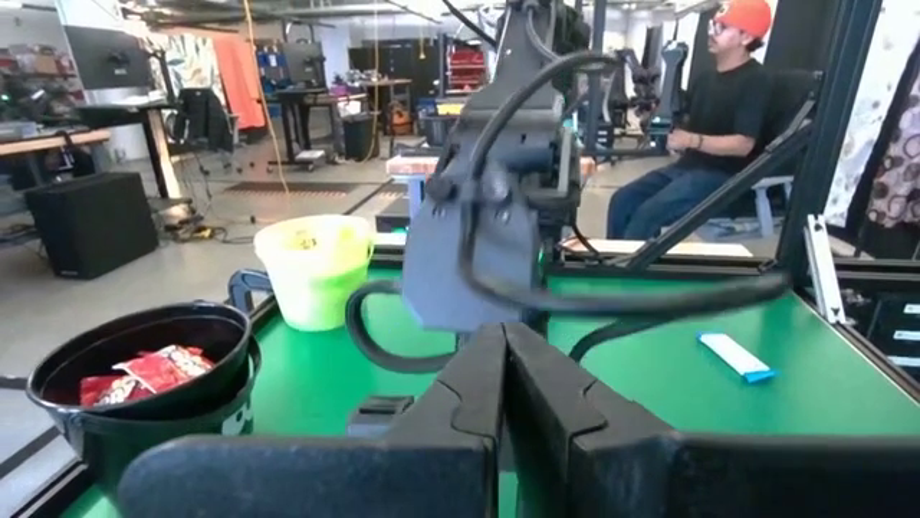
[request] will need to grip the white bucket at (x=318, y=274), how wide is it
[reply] My estimate is 12.0 centimetres.
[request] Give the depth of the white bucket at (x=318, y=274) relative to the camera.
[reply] It's 55.4 centimetres away.
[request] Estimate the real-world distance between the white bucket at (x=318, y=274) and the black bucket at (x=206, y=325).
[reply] 15.4 centimetres
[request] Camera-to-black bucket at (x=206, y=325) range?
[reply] The camera is 41.9 centimetres from the black bucket at (x=206, y=325).
